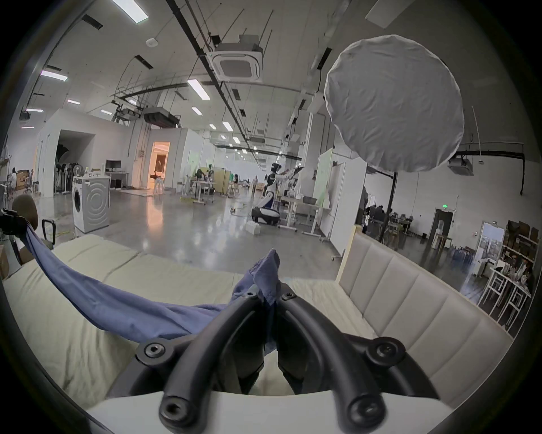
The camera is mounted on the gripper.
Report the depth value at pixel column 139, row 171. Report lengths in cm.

535.3 centimeters.

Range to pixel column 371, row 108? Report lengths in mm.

618 millimeters.

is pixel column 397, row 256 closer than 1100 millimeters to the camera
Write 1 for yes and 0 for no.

1

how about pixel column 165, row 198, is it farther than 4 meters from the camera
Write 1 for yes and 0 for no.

1

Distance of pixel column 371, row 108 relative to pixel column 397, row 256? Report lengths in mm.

754 millimeters.

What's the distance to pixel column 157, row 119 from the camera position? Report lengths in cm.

456.8 centimeters.

